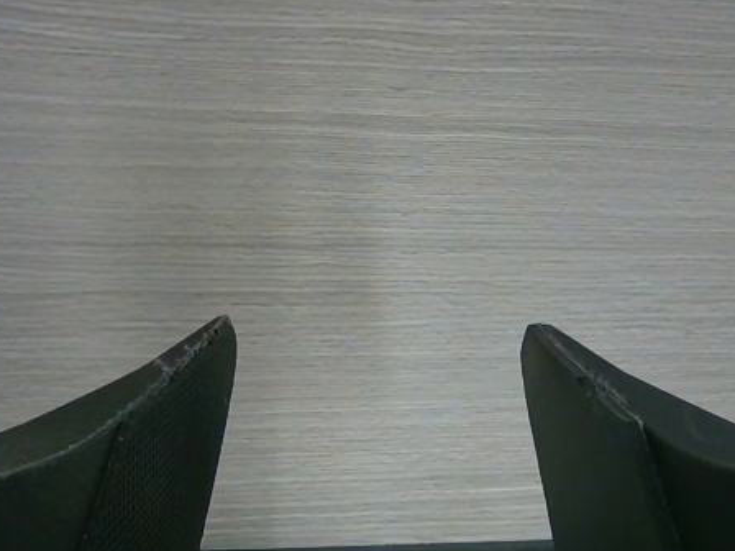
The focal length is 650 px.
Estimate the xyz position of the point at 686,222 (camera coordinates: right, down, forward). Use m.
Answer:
(0.182, -0.030, 0.357)

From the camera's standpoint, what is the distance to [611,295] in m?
0.36

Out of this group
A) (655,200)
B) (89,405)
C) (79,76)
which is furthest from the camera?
(655,200)

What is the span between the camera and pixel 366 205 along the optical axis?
0.34 m

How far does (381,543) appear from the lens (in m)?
0.35

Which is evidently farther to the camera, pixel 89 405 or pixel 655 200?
pixel 655 200

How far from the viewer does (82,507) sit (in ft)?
0.25

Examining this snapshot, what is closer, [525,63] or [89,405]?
[89,405]

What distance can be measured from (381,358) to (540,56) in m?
0.19

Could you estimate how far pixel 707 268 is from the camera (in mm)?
359

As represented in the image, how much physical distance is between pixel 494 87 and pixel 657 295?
0.15m

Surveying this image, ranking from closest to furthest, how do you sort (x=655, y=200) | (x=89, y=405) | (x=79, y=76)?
(x=89, y=405)
(x=79, y=76)
(x=655, y=200)

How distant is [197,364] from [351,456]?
0.24 metres

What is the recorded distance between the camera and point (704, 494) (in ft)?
0.22

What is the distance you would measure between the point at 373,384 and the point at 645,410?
0.26 metres

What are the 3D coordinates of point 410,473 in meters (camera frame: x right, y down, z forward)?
(0.024, 0.107, 0.351)

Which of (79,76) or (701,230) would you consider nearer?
(79,76)

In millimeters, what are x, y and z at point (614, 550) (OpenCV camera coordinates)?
(36, 40, 92)

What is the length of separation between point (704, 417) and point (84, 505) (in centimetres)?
8.3

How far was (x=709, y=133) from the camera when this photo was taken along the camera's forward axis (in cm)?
35.6

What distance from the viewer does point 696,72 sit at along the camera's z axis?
354mm

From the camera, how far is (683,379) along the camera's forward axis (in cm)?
36.1

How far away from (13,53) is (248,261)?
0.16 metres
